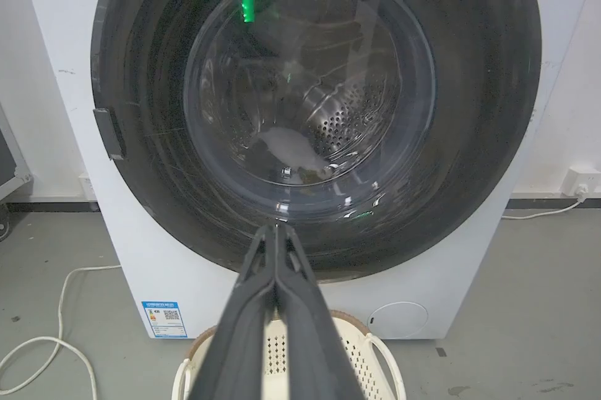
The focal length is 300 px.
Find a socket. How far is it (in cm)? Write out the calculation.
Position in the image: (582, 175)
Edges: (574, 196), (587, 167)
Size in pixels = sqrt((587 - 574)^2 + (196 - 167)^2) = 32 px
True size ≈ 10.2 cm
Depth = focal length * true size / size in pixels = 300 * 10.2 / 32 = 95.6 cm
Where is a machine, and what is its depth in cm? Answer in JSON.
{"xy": [332, 116], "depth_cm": 41.1}
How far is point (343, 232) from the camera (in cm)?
42.5
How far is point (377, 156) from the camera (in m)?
0.425
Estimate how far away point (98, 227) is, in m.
1.023
